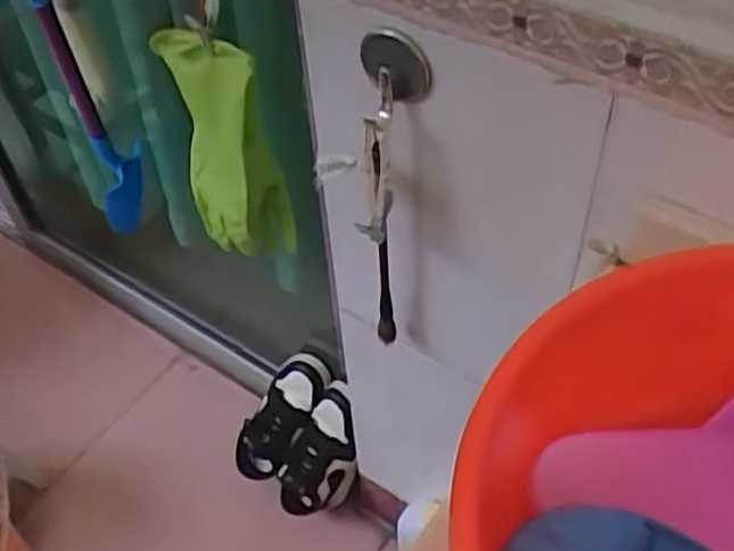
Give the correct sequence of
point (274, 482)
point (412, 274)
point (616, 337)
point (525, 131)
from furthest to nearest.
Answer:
point (274, 482)
point (412, 274)
point (525, 131)
point (616, 337)

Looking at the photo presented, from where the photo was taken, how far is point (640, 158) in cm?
54.1

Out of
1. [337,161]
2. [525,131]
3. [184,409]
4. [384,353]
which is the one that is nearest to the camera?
[525,131]

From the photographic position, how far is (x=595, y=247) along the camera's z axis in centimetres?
58.0

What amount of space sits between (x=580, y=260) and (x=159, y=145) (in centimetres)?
88.5

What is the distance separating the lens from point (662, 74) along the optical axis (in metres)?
0.483

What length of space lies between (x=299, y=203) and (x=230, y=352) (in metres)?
0.415

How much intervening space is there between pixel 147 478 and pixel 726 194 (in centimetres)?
100.7

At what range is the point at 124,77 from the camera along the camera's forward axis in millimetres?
1243

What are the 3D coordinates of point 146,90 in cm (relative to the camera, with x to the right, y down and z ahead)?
(-32.3, -27.1, 123.0)

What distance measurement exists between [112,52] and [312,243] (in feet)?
1.326

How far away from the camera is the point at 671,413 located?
0.480 meters

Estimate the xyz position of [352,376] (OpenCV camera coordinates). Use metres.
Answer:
(-0.019, 0.130, 1.085)

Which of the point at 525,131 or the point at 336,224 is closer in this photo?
the point at 525,131

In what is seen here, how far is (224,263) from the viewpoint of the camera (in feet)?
4.586

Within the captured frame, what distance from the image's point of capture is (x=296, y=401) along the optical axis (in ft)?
4.085

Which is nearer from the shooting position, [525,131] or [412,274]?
[525,131]

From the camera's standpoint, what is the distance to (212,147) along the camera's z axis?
944 mm

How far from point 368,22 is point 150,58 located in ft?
2.123

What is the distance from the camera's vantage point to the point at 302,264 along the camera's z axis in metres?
1.232

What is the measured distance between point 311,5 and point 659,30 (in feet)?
0.913

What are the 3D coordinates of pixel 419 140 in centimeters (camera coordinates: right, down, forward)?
(4.1, -10.6, 65.6)

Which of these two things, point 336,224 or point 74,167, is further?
point 74,167
